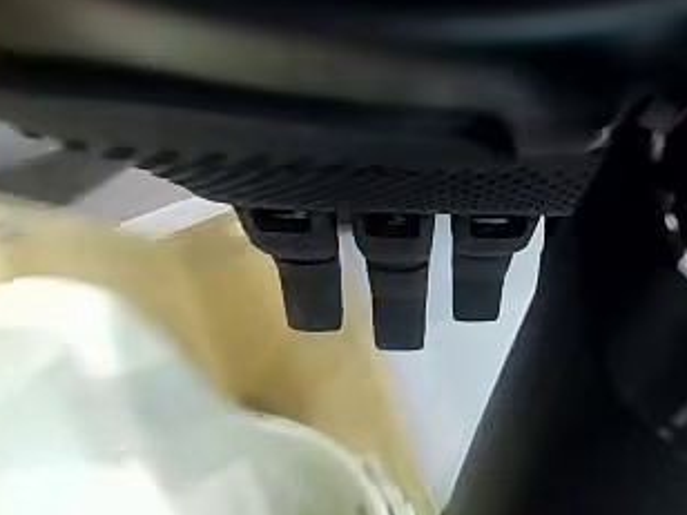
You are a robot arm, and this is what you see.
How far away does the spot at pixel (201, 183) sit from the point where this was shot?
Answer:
around 3.2 in
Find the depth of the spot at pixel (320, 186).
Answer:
around 3.1 in
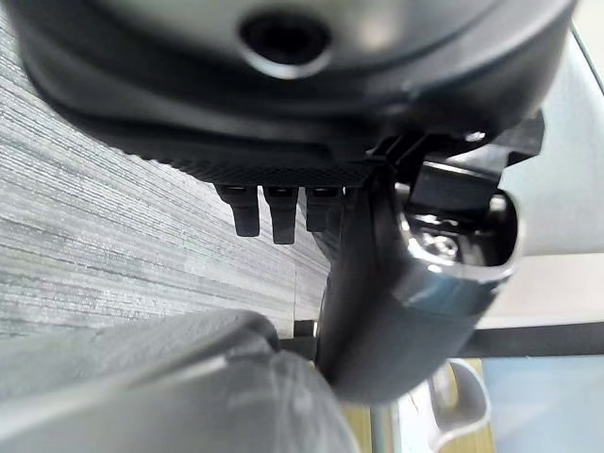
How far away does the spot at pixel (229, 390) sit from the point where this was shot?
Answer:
around 5.0 in
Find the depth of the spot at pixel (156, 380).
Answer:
around 5.3 in
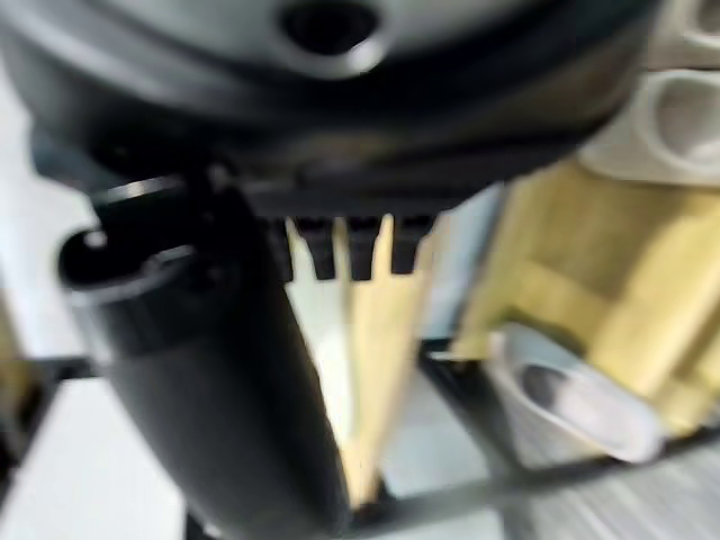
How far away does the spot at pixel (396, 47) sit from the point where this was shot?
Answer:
around 1.7 in
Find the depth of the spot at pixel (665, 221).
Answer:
around 15.9 in
